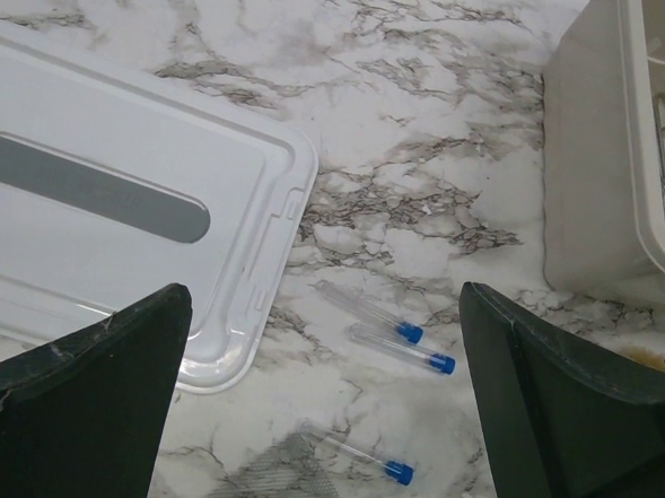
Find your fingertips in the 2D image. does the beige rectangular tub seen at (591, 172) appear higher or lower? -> higher
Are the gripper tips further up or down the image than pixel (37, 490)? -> up
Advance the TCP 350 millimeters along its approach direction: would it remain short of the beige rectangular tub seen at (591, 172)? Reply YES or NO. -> NO
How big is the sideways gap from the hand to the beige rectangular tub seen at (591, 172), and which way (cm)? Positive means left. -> -19.2
